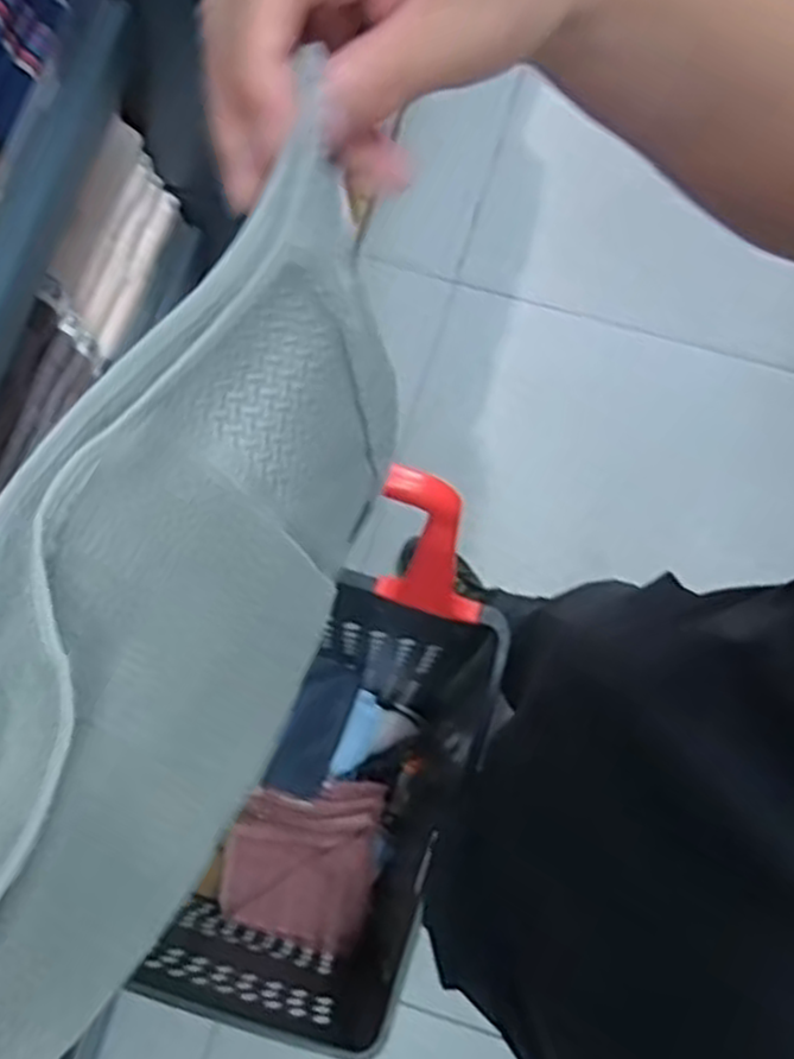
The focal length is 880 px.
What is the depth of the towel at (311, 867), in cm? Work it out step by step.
Edge pixels: (331, 782), (331, 954)
Actual span ≈ 24.5 cm
Span in the image = 954 − 782 = 172 px
Depth = focal length × actual span ÷ span in the image = 880 × 24.5 ÷ 172 = 125.3 cm
